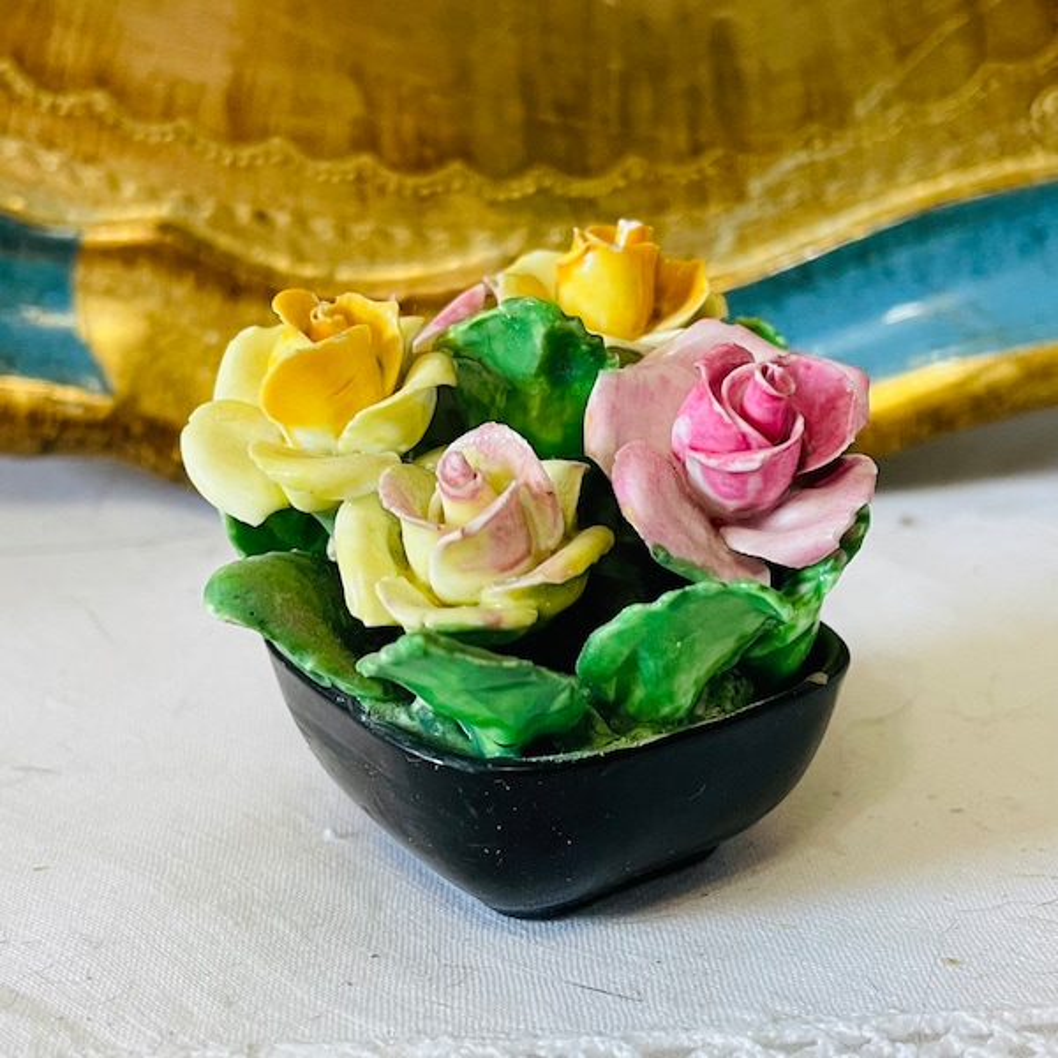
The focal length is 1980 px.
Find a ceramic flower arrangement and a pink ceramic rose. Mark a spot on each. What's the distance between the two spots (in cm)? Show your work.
Ceramic flower arrangement: at (536, 501), depth ≈ 20.0 cm
Pink ceramic rose: at (732, 450), depth ≈ 20.0 cm
Gap in the image plane ≈ 2.0 cm
Depth gap = 20.0 - 20.0 = 0.0 cm
Distance = √(gap in the image plane² + depth gap²) = √(2.0² + 0.0²) = 2.0 cm
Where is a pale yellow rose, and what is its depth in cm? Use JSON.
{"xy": [468, 540], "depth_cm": 19.5}
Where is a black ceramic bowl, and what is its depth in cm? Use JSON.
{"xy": [579, 796], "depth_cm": 20.6}
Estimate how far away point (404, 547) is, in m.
0.204
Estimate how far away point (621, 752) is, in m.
0.205
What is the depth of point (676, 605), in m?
0.197
